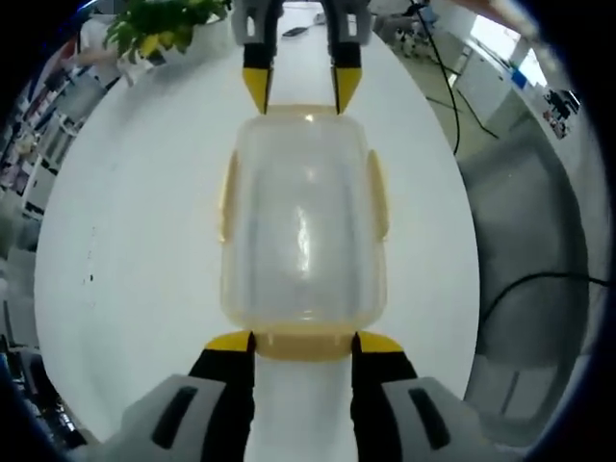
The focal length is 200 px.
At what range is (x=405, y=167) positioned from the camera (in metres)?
0.231

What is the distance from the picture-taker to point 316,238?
0.174 meters

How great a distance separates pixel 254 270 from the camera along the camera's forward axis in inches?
6.57

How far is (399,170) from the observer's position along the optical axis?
0.230 m

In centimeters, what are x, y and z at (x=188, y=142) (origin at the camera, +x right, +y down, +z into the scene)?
(-17.5, -14.4, 24.5)

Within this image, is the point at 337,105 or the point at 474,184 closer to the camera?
the point at 337,105

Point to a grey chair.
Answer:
(529, 221)

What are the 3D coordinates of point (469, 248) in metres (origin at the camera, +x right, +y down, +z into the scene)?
(0.218, 0.014, 0.203)

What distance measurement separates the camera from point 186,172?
0.230 m

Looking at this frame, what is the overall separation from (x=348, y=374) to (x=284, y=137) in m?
0.290

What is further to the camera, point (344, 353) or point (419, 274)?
point (419, 274)

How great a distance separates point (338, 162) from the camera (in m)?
0.231

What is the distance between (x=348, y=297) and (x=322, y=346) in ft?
0.189

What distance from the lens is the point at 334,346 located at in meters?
0.112

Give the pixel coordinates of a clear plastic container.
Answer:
[303,226]

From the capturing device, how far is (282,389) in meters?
0.166

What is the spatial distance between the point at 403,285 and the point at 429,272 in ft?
0.125

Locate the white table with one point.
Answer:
(125, 241)

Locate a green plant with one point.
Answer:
[159,24]

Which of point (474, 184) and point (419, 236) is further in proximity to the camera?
point (474, 184)

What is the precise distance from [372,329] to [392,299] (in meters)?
0.037
